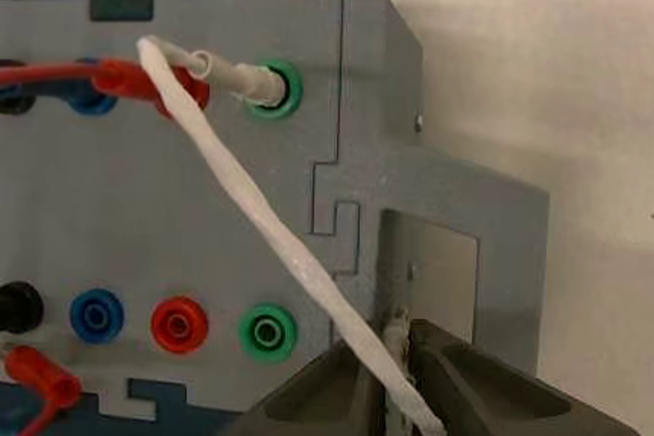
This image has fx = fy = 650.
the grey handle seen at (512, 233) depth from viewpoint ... 13.9 cm
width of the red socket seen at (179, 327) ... 1.4 cm
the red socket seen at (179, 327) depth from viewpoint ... 15.8 cm
